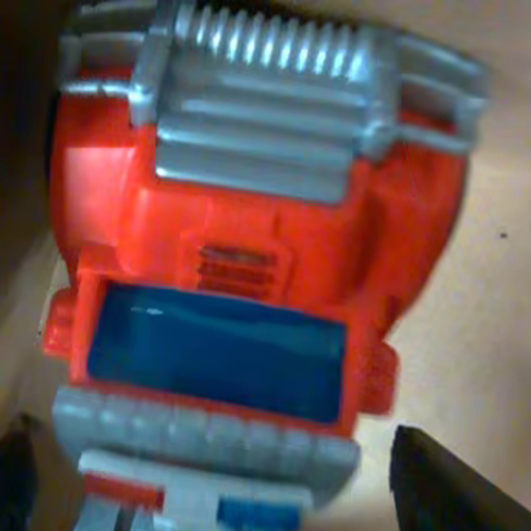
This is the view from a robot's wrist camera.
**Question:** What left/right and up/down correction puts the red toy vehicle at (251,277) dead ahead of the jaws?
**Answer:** The move is 7 mm right and 43 mm up.

